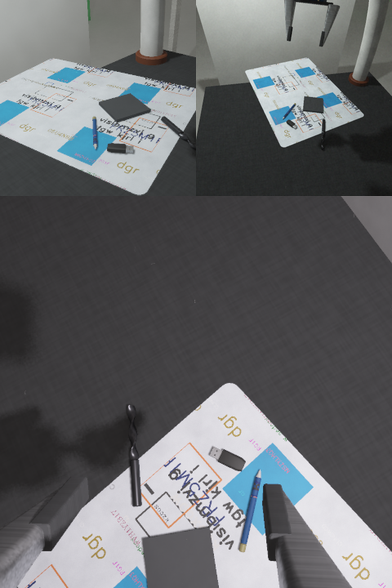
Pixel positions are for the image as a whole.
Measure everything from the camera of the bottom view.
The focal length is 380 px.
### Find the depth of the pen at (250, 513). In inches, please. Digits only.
17.1

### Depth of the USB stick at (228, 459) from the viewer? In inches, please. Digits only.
17.7

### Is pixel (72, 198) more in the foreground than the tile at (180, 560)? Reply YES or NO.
NO

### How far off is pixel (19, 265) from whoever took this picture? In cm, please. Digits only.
55.3

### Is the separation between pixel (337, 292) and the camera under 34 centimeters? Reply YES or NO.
NO

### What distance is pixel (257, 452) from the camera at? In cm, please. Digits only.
45.6

